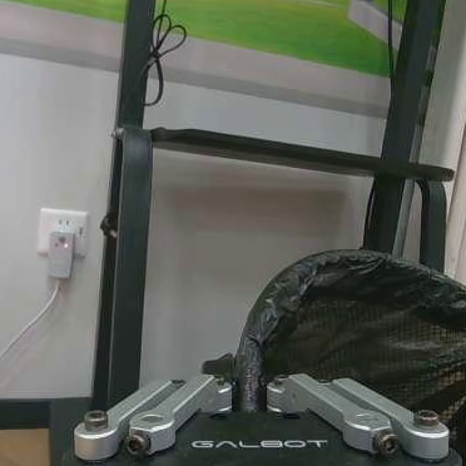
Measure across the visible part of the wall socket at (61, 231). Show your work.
True size ≈ 8.6 cm
Edges: (37, 230), (86, 233)
Size in the image = sqrt((86 - 37)^2 + (233 - 230)^2) = 49 px
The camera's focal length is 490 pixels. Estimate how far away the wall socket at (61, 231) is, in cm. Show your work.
Depth = focal length * true size / size in the image = 490 * 8.6 / 49 = 86.0 cm
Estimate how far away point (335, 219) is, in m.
1.059
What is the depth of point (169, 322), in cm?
99.6
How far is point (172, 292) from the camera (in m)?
0.986
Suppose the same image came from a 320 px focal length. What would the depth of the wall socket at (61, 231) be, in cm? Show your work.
Depth = focal length * true size / size in the image = 320 * 8.6 / 49 = 56.2 cm
